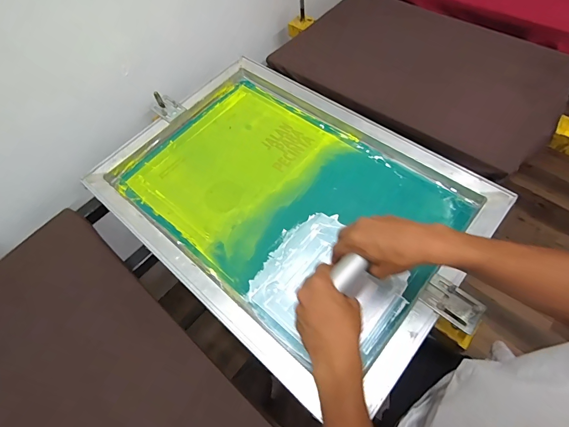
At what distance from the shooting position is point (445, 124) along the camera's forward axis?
2.616 ft

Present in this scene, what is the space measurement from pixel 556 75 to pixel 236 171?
2.469 ft

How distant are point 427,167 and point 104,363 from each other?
2.106 feet

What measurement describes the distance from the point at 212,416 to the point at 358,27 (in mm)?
963

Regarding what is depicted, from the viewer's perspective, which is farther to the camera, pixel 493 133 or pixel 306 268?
pixel 493 133

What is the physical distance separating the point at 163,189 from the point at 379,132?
17.48 inches

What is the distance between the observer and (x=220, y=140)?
28.44 inches

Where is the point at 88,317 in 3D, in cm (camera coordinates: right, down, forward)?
(-34.1, 18.0, 58.7)

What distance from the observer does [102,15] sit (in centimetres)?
73.4

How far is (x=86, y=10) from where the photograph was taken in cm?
71.0

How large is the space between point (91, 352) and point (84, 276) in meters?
0.147

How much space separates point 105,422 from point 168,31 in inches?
33.00

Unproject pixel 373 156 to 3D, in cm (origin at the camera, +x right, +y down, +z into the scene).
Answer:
(17.5, -11.3, 65.9)

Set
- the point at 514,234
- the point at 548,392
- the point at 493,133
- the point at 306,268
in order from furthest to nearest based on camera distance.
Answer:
the point at 514,234 → the point at 493,133 → the point at 306,268 → the point at 548,392

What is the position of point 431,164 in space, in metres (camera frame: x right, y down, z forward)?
(0.268, -0.089, 0.606)

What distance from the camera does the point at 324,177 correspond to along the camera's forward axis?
0.646m

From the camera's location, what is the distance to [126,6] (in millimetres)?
760

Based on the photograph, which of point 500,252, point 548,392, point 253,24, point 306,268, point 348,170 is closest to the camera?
point 548,392

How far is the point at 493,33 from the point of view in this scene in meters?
0.828

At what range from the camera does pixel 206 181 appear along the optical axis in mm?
672

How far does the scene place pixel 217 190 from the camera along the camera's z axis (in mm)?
657

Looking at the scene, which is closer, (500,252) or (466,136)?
(500,252)

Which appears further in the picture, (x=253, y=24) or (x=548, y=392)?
(x=253, y=24)
